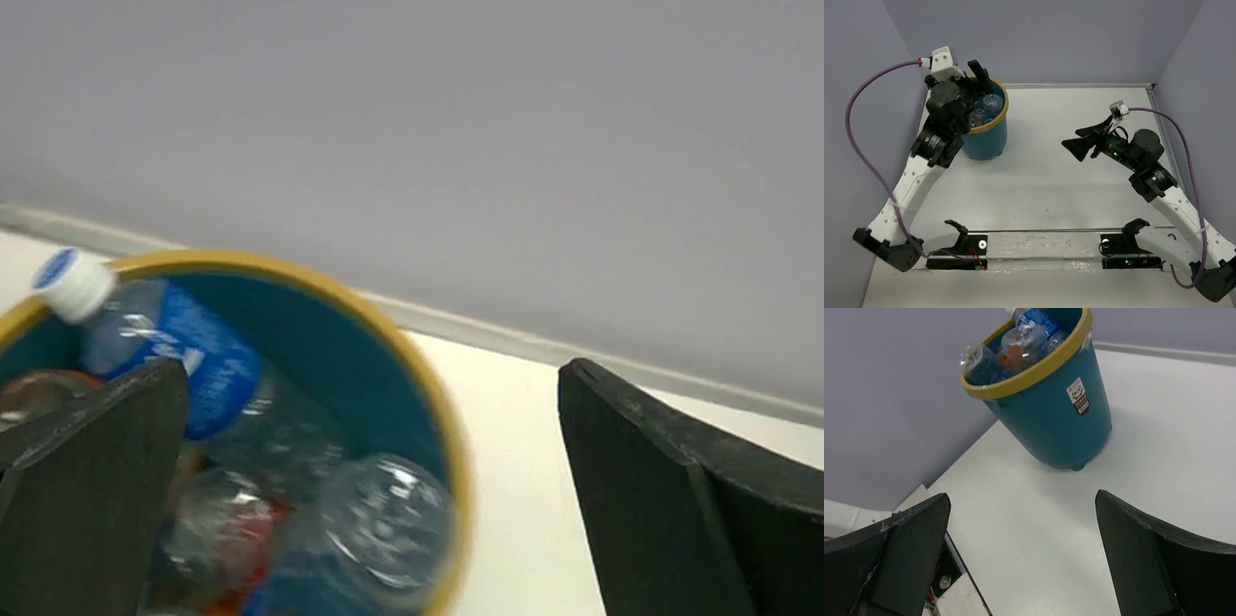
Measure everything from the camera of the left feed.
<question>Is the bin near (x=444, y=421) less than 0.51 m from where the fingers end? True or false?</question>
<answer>true</answer>
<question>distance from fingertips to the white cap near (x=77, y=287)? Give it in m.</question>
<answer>Measured from the fingertips, the white cap near (x=77, y=287) is 0.229 m away.</answer>
